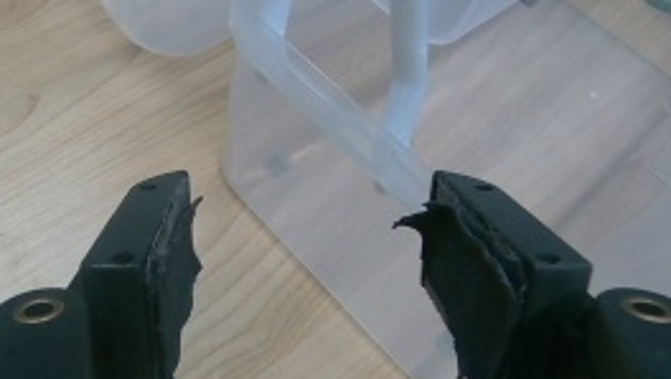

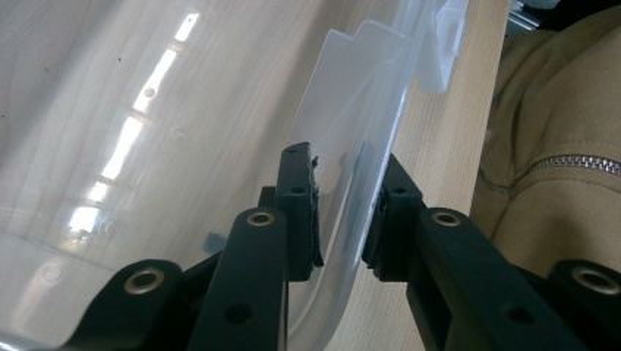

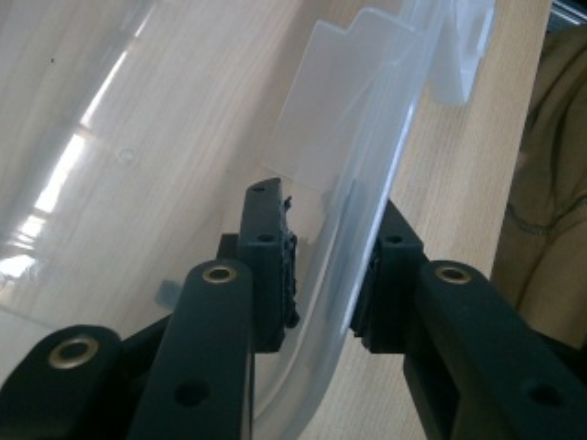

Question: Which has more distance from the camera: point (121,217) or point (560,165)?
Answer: That would be point (560,165).

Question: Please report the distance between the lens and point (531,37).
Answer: I'd estimate 8.7 inches.

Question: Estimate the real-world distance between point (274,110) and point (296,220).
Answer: Straight line: 2.0 inches.

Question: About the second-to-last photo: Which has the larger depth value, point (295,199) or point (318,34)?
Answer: Point (318,34).

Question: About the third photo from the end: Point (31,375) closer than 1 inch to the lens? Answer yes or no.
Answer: no

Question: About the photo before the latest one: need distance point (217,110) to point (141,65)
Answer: Approximately 1.9 inches.

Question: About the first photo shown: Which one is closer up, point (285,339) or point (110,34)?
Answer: Point (285,339), by the look of it.

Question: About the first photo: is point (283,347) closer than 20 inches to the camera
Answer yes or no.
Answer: yes

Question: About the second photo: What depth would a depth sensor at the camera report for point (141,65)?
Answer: The depth is 6.7 inches.

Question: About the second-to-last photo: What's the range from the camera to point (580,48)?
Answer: About 9.9 inches.

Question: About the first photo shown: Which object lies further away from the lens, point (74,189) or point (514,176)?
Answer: Probably point (514,176).

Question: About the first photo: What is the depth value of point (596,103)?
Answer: Point (596,103) sits about 14.9 inches away.

